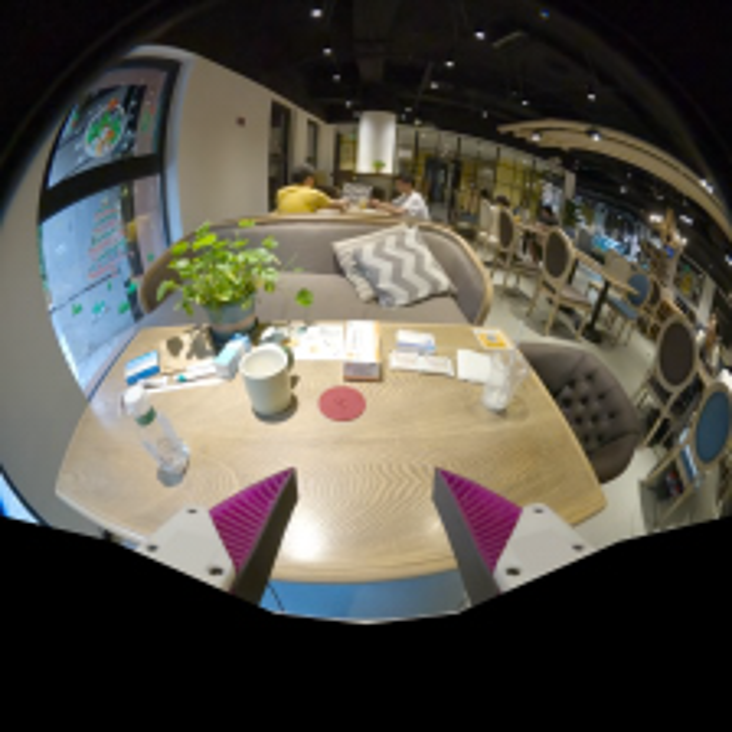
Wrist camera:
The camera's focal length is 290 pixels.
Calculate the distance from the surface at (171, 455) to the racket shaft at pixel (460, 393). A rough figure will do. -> This image doesn't seem to have a racket shaft in it.
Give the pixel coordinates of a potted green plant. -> (223, 279)
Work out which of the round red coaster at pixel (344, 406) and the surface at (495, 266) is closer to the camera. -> Looks like the round red coaster at pixel (344, 406).
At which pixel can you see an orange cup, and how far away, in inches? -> I don't see an orange cup.
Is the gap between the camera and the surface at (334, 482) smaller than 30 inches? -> Yes.
